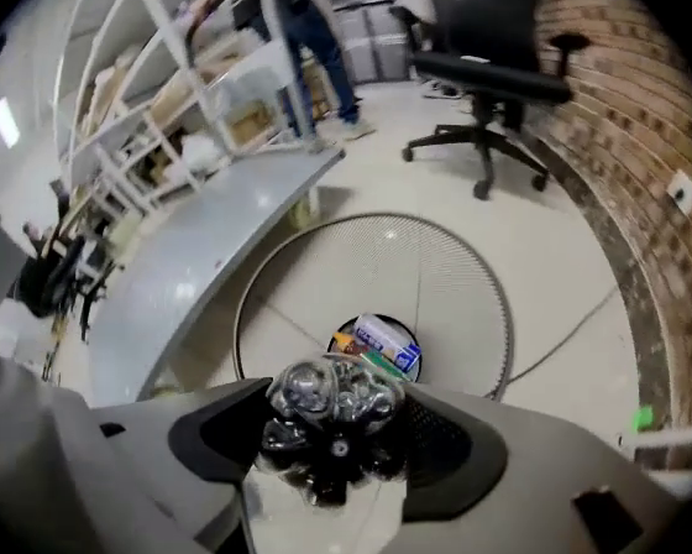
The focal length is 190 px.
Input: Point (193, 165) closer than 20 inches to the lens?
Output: nope
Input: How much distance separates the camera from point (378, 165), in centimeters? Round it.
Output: 89
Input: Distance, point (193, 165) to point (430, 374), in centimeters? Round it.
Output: 155
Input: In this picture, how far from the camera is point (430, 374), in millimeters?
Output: 351
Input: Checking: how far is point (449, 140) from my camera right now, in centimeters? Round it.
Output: 67
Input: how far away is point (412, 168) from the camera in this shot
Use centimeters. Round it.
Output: 81
